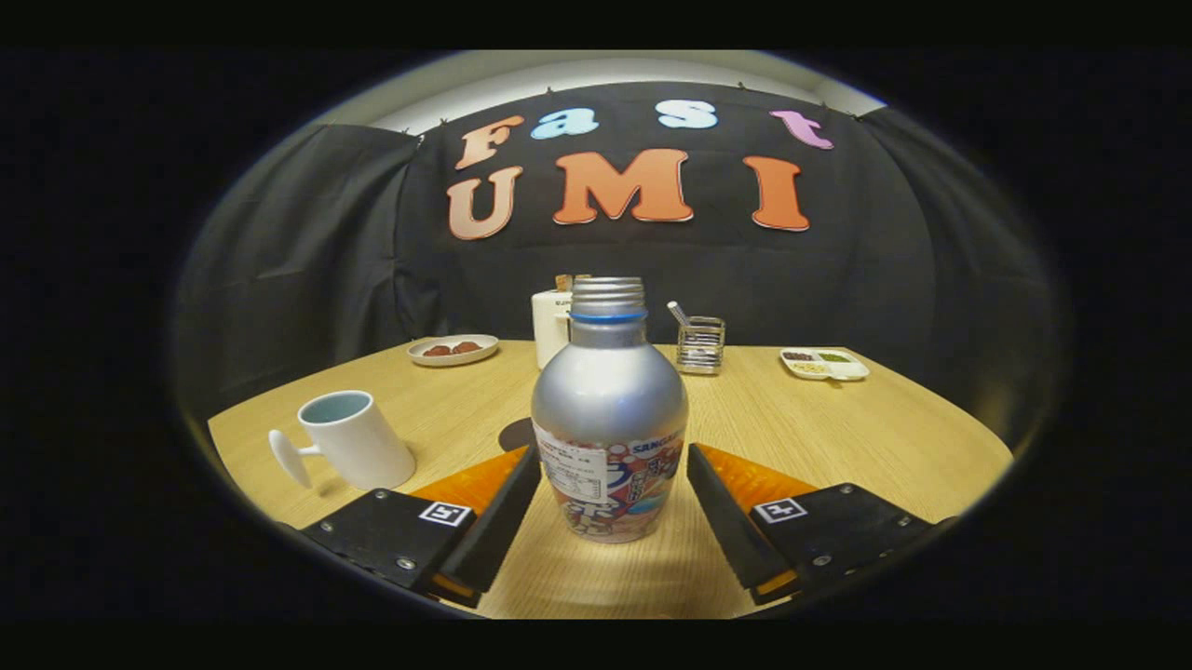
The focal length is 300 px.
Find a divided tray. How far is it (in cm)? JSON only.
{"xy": [825, 363], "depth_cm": 47.9}
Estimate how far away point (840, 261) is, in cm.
65.9
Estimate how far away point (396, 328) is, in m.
0.857
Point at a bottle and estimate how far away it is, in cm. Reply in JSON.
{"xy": [610, 409], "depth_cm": 11.4}
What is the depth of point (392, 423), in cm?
30.2
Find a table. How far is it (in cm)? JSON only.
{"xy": [838, 437], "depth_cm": 25.8}
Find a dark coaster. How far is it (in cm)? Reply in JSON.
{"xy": [518, 434], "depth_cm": 30.1}
